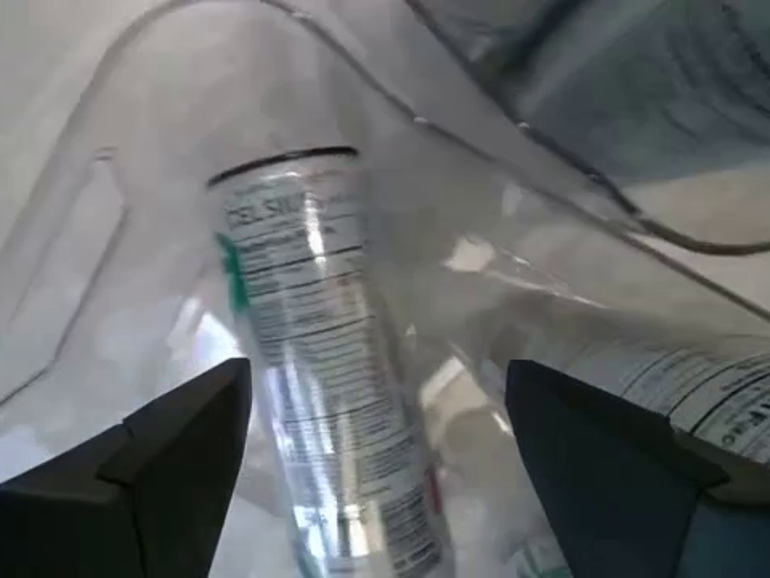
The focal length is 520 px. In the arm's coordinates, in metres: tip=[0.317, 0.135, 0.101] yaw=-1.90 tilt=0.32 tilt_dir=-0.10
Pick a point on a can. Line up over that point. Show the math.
Can: at (334, 407)
Where the gripper would land: (386, 345)
Gap right in the picture ≈ -0.017 m
Gap up in the picture ≈ -0.019 m
Picture right, in the arm's axes = (cos(yaw), sin(yaw)) = (cos(-1.90), sin(-1.90)) = (-0.323, -0.946)
Picture up, in the arm's axes = (-sin(yaw), cos(yaw)) = (0.946, -0.323)
Move = gap right × picture right + gap up × picture up = -0.017 × (-0.323, -0.946) + (-0.019) × (0.946, -0.323) = (-0.012, 0.022) m
Target = tip + move = (0.317, 0.135) + (-0.012, 0.022) = (0.305, 0.157) m
Length of the move = √((-0.012)² + 0.022²) = 0.025 m
Lined up to begin with (within 0.02 m)? 0.025 ≥ 0.02, so no
